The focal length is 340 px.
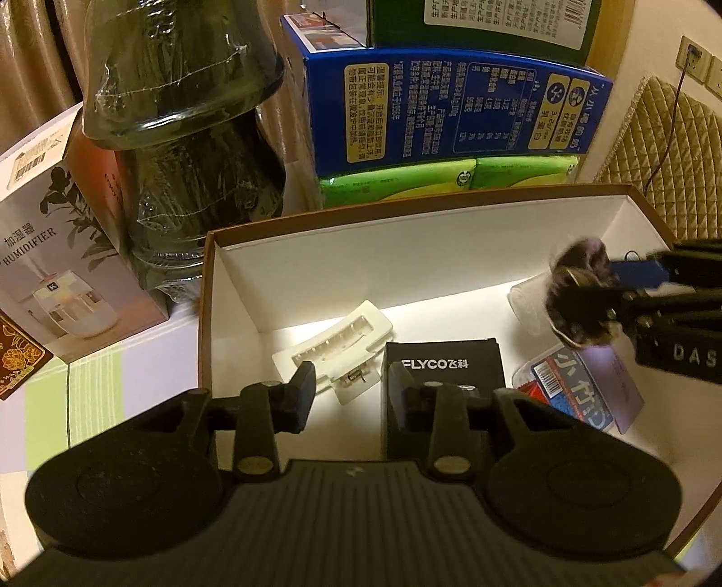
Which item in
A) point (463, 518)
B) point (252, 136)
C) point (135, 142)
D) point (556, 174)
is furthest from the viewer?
point (556, 174)

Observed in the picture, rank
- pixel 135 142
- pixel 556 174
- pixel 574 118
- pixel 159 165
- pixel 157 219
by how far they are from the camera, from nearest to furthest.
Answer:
pixel 135 142
pixel 159 165
pixel 157 219
pixel 574 118
pixel 556 174

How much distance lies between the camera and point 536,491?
0.155 ft

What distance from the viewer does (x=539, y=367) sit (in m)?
0.213

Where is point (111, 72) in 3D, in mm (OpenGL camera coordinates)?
(-115, 102, -102)

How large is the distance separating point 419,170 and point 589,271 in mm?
144

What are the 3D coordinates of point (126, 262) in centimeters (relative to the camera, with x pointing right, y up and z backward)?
(-16.5, 1.9, -20.3)

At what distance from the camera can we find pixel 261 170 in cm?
21.7

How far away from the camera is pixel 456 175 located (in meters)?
0.251

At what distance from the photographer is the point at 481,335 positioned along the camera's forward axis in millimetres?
261

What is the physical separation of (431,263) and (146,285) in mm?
206

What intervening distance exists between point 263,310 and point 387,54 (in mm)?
190

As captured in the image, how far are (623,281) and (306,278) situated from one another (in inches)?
7.76

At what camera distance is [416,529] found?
1.72 inches

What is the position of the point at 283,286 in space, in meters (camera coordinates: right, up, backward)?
(-0.047, 0.001, -0.220)

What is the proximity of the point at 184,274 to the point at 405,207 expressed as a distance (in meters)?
0.147

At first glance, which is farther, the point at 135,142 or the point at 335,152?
the point at 335,152

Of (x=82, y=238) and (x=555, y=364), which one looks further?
(x=555, y=364)

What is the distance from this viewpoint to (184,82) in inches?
4.60

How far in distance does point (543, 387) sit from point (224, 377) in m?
0.205

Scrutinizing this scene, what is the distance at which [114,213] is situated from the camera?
18.7 centimetres

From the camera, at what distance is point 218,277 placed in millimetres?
175
